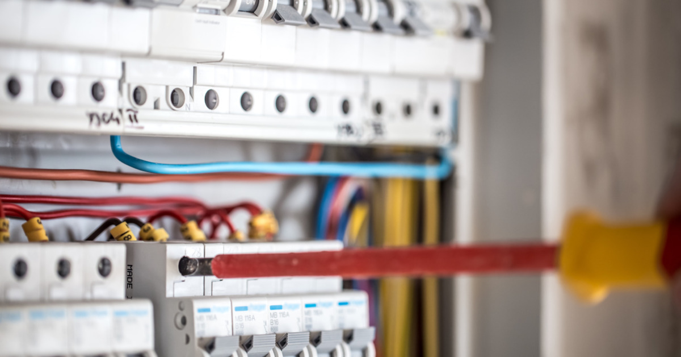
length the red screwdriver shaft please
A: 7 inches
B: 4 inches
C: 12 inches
B
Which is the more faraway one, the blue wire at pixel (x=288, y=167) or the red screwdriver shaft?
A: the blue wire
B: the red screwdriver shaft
A
